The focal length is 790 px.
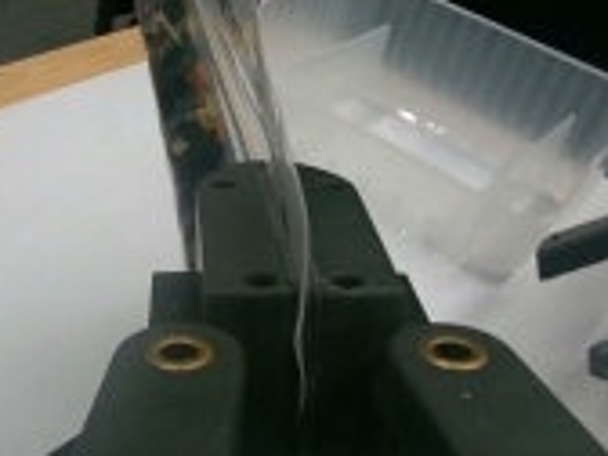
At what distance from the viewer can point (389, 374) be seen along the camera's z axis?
0.079m

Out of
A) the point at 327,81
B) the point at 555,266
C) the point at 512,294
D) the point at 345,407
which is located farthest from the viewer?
the point at 327,81

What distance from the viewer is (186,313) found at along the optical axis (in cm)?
9.3

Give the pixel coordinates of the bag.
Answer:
[197, 52]

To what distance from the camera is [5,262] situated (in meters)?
0.398

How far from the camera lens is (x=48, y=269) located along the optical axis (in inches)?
15.81

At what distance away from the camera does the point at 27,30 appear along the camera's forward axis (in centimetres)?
200.9

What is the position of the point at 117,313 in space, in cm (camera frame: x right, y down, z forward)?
(-9.5, 4.3, 38.9)

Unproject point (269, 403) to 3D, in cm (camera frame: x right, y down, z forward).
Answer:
(-0.4, 2.0, 8.8)

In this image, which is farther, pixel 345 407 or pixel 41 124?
pixel 41 124

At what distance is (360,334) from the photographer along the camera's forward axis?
0.087 m

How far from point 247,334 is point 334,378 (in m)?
0.011

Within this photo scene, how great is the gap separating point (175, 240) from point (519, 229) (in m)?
0.197

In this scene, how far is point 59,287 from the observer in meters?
0.393

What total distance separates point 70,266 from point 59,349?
0.060m

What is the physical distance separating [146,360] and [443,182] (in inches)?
16.21

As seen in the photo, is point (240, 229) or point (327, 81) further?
point (327, 81)

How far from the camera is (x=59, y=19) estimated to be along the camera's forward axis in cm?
210.1
